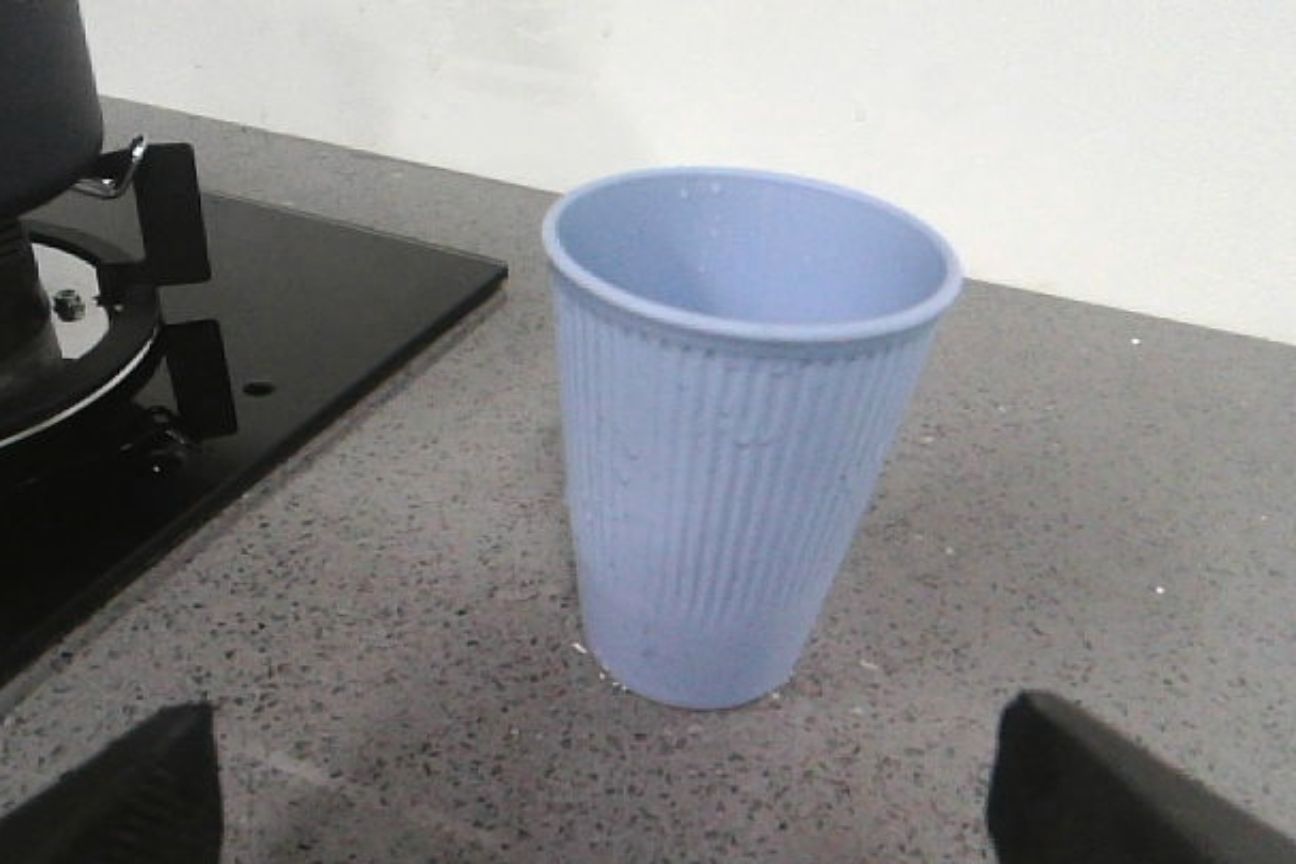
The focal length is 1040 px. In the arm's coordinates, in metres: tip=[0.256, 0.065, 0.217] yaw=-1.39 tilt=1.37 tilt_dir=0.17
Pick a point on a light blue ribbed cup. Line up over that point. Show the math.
Light blue ribbed cup: pixel (724, 286)
Going straight down, the gripper lands: below the picture
Error right in the picture: about 0.026 m
Error up in the picture: about 0.140 m
Picture right, in the arm's axes = (cos(yaw), sin(yaw)) = (cos(-1.39), sin(-1.39)) = (0.180, -0.984)
Picture up, in the arm's axes = (-sin(yaw), cos(yaw)) = (0.984, 0.180)
Move = error right * picture right + error up * picture up = 0.026 * (0.180, -0.984) + 0.140 * (0.984, 0.180) = (0.142, 0.000) m
Target = tip + move = (0.256, 0.065) + (0.142, 0.000) = (0.398, 0.065) m
Distance to move = sqrt(0.142^2 + 0.000^2) = 0.142 m
Already lined up (within 0.02 m)? 0.142 >= 0.02, so no
